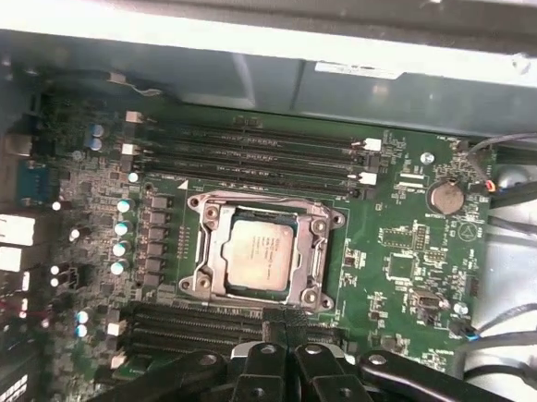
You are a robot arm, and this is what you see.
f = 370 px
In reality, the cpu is 44 mm wide.
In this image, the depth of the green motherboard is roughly 241 mm.
